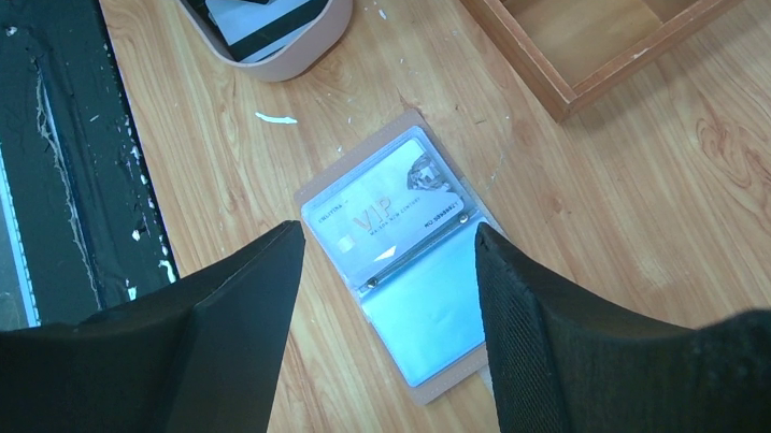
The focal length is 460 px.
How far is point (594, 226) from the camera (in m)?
0.28
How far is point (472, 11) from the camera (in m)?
0.30
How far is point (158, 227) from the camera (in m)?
0.34
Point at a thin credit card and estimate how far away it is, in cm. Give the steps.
Position in the image: (398, 202)
Endpoints: (328, 252), (446, 168)
Span in the image = sqrt((446 - 328)^2 + (252 - 168)^2) = 145 px
Real span: about 9.2 cm
Depth = focal length * real span / span in the image = 460 * 9.2 / 145 = 29.2 cm
